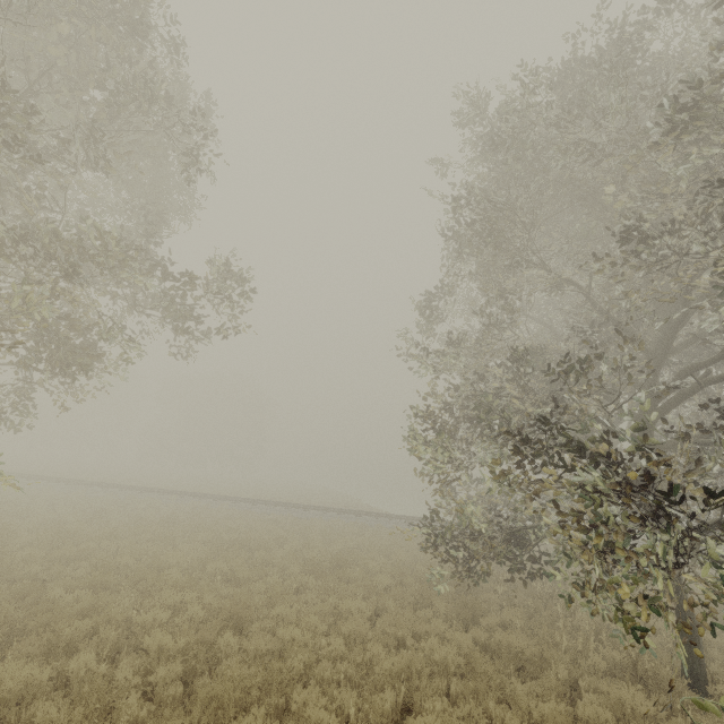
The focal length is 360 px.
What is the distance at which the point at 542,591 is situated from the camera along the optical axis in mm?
12250

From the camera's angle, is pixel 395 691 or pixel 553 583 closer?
pixel 395 691

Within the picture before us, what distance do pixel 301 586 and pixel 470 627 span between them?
479cm

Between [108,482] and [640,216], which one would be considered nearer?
[640,216]

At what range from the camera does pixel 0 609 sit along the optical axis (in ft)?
23.4

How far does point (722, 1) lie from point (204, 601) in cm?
1442

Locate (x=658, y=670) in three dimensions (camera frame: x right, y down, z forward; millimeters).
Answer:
(5880, 6104, 7168)

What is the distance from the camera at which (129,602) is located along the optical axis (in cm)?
831

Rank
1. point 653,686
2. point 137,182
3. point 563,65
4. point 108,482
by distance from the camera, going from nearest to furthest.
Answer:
point 653,686 < point 563,65 < point 137,182 < point 108,482

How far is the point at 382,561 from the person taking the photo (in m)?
14.3

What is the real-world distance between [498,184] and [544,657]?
12207 mm

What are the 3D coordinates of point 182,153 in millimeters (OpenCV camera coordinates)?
(-4284, -4986, 8648)

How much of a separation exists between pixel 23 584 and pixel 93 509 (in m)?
12.7

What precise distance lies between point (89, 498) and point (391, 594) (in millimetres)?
20482

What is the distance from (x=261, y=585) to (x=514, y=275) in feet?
40.5

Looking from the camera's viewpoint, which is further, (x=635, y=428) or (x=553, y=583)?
(x=553, y=583)

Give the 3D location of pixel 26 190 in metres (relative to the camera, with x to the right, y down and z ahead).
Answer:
(-7.38, -3.77, 7.96)

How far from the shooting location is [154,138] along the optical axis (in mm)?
13719

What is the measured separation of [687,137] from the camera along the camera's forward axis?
17.3ft

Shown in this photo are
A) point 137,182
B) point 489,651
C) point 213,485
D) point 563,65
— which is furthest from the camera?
point 213,485

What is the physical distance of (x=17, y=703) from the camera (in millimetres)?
5242

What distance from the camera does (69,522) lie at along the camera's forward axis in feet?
48.4
